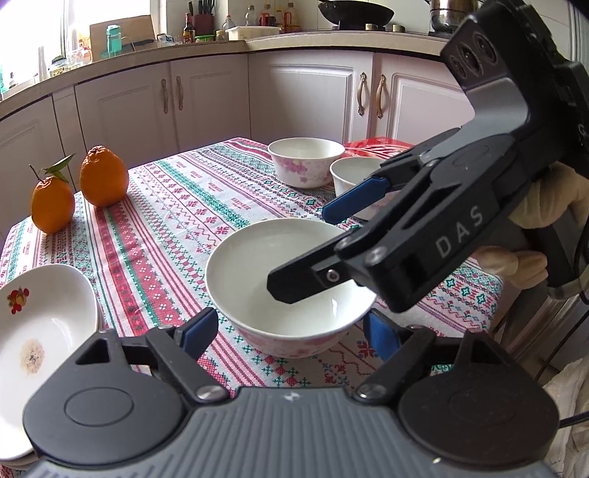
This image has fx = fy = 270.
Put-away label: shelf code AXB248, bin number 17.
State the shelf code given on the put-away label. The shelf code is AXB248.
For this image, determine the depth of the patterned tablecloth at (177,221). 12.4 inches.
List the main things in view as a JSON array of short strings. ["white bowls", "oranges", "patterned tablecloth", "black robot gripper", "cabinets", "countertop", "bottles", "black pan", "metal pot", "gloved hand"]
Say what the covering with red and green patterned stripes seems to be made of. It seems to be made of fabric.
What is the distance between the camera and the white bowl at (253,280)? 7.4 inches.
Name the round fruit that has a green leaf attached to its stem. It is an orange citrus fruit, such as a mandarin.
